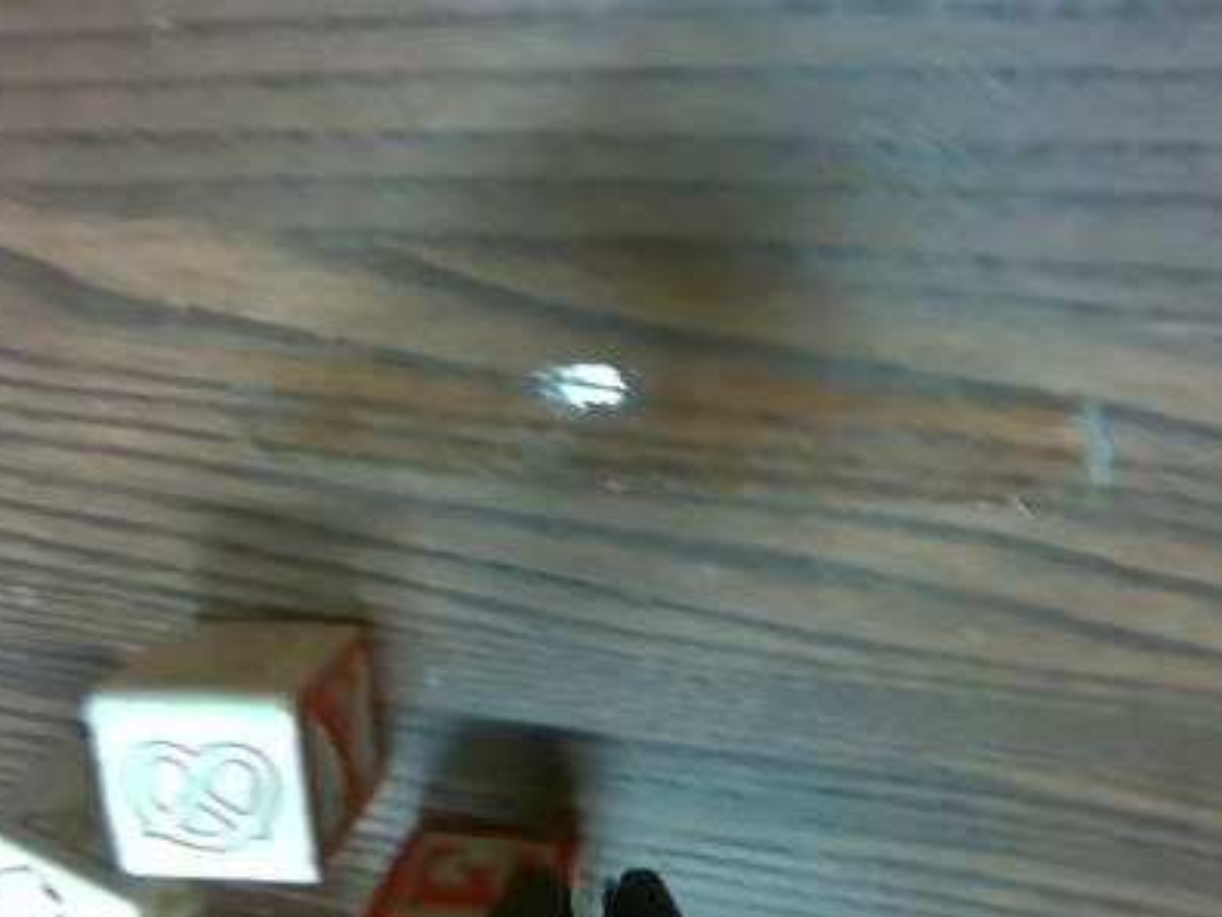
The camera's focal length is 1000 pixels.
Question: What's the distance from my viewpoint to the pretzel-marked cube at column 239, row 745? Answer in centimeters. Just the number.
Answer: 13.7

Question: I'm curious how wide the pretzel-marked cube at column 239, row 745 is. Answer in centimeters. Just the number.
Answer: 4.3

